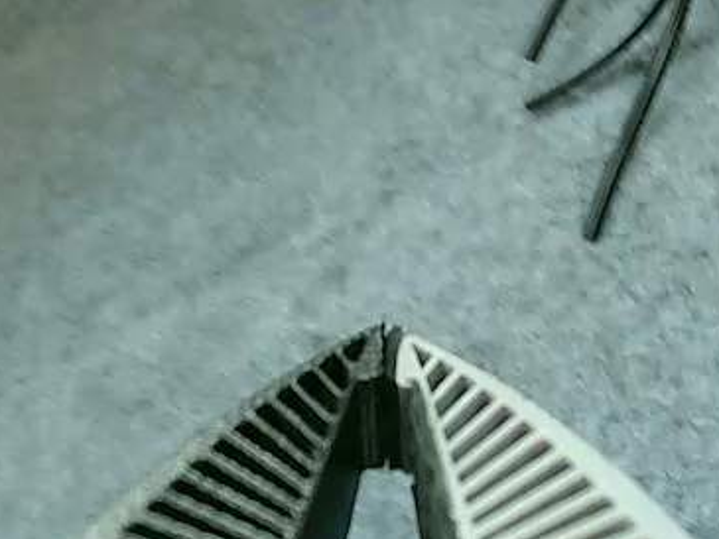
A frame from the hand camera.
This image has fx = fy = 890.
### Work out how far point (412, 303) is from the camera's viewpoint. Measure in inches. Number only.
10.8

### Work out how far point (341, 231) is from the camera's viewpoint. Measure in inches. Number only.
11.5

### Work out how far point (483, 56) is from the camera's viewpoint. Measure in inches. Number only.
11.1

### Work out how far point (320, 156) is from the camera's viewpoint. Measure in inches. Number only.
11.9

### Work out how far point (101, 231) is from the camera's viewpoint. Measure in inches. Number only.
13.6

### Work out how far point (398, 170) is from the camera's viewpoint. Measure in inches. Number only.
11.3

### Is point (318, 160) at less than 9 inches from the camera?
nope

